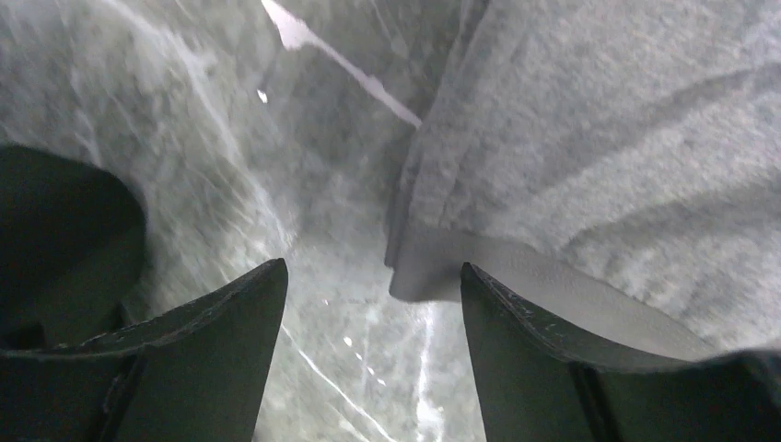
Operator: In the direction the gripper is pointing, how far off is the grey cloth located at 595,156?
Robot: 3.0 cm
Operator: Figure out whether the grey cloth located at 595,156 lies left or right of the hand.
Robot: Right
